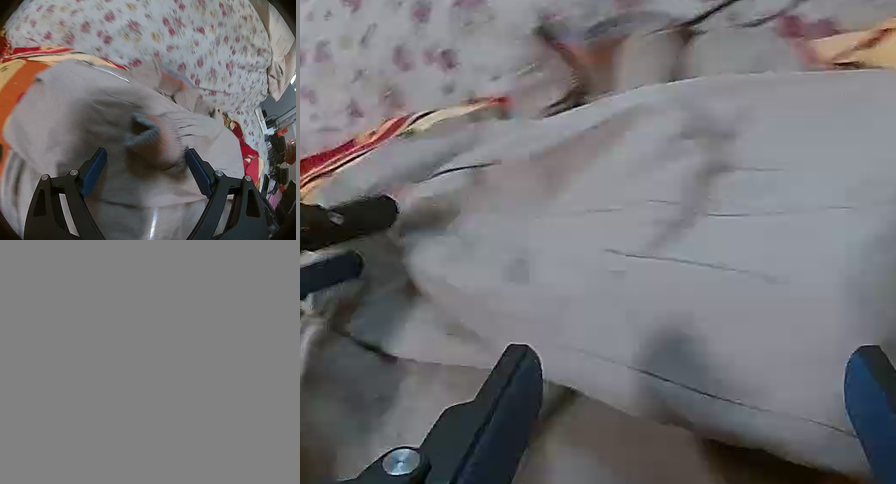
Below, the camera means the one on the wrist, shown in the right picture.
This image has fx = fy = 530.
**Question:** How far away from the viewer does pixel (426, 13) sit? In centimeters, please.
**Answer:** 46.7 cm

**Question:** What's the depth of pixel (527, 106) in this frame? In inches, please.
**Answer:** 16.1 in

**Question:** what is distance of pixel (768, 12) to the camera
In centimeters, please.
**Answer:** 33.8 cm

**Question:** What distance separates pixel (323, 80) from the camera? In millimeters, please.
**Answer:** 577 mm

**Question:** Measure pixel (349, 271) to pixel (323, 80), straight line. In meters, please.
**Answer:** 0.383 m

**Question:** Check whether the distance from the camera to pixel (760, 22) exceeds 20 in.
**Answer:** no

